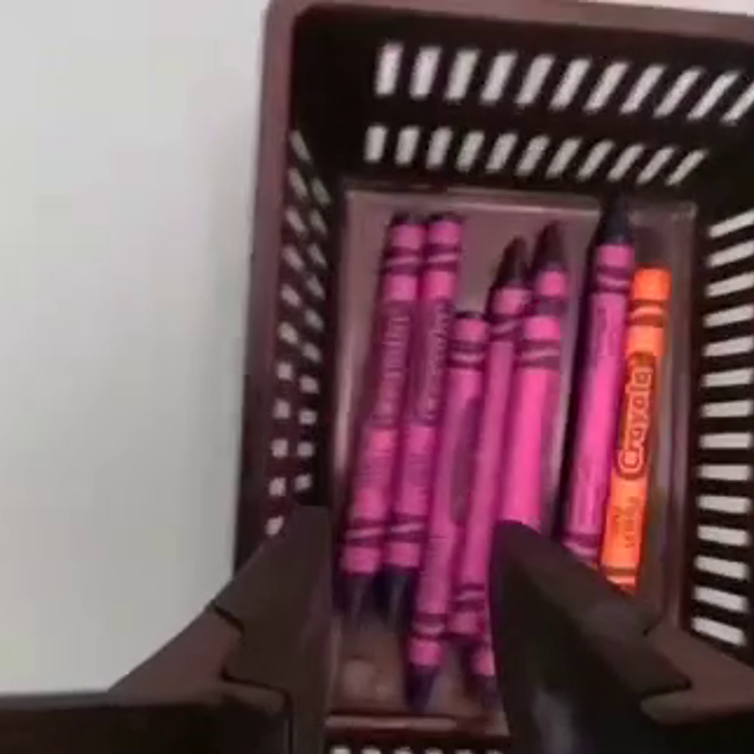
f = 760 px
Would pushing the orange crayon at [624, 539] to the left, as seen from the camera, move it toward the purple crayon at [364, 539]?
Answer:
yes
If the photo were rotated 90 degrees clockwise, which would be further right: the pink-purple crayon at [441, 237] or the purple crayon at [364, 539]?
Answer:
the pink-purple crayon
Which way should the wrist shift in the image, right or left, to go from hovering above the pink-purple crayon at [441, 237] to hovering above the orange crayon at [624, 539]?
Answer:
right
